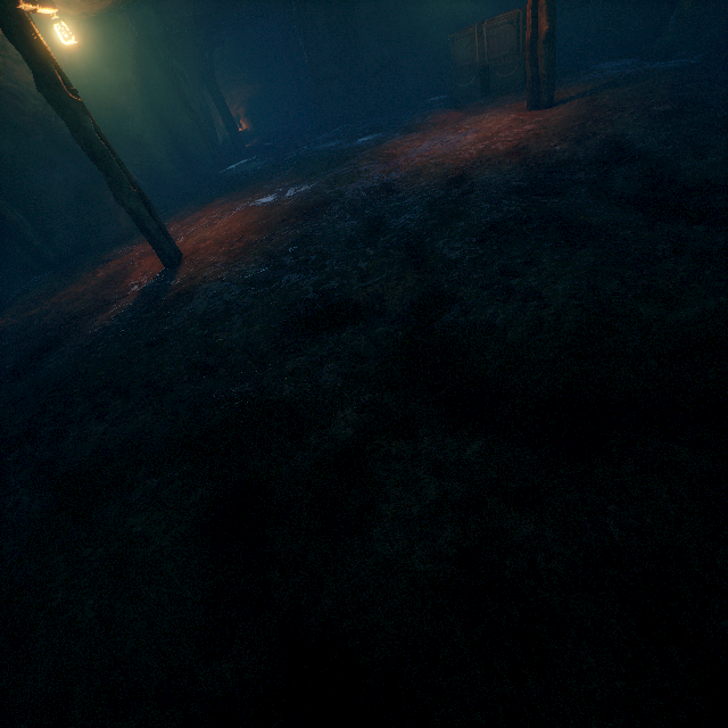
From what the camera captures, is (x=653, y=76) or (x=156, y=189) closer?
(x=653, y=76)

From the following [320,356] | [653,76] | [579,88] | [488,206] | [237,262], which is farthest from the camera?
[579,88]

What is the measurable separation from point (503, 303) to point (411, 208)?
3.19 m

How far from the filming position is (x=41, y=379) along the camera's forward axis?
5.11 m

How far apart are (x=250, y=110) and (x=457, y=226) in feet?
77.4

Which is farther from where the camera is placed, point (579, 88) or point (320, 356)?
point (579, 88)

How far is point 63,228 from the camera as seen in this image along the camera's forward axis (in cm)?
1060

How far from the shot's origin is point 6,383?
5348 millimetres

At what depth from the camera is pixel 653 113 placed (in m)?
5.96

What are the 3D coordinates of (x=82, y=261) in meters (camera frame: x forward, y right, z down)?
(10.05, -7.78, -2.84)

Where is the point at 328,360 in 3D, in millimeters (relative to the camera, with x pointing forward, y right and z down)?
(3531, -348, -39)

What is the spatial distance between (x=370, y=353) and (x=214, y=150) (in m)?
16.3

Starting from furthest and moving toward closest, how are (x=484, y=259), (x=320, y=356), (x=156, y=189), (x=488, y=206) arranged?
1. (x=156, y=189)
2. (x=488, y=206)
3. (x=484, y=259)
4. (x=320, y=356)

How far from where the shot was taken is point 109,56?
37.4ft

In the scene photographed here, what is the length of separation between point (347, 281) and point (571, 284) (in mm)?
2551

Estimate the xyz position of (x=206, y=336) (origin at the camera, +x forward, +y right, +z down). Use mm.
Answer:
(4527, -1959, -347)

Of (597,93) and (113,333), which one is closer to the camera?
(113,333)

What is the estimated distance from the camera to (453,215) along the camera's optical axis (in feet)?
16.8

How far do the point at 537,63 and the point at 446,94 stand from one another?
648 cm

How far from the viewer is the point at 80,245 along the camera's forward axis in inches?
425

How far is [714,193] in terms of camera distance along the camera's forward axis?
12.8 ft

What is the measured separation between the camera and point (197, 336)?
4582 millimetres

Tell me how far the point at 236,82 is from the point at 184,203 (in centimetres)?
1463
